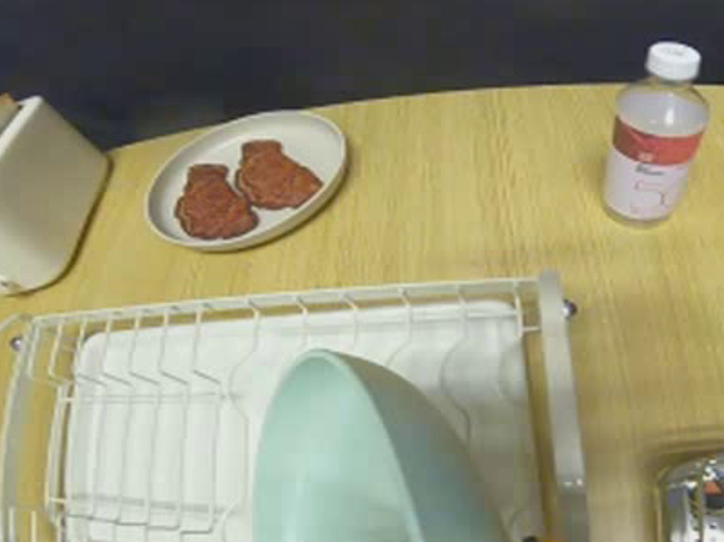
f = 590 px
camera to pixel column 684, row 381 distance pls
Measure in cm. Answer in a sentence.
Answer:
From where the picture was taken, pixel column 684, row 381 is about 35.3cm away.
whats closer to the camera pixel column 224, row 35 or pixel column 581, row 367
Answer in a sentence.
Answer:
Measured from the camera, the closer of pixel column 224, row 35 and pixel column 581, row 367 is pixel column 581, row 367.
How far into the scene is pixel column 597, row 106, counting from the camera (cm)? Answer in a sentence.
Answer:
The range from the camera to pixel column 597, row 106 is 50.8cm.
I need to know if pixel column 461, row 8 is closer than 20cm to the camera.
Answer:
No
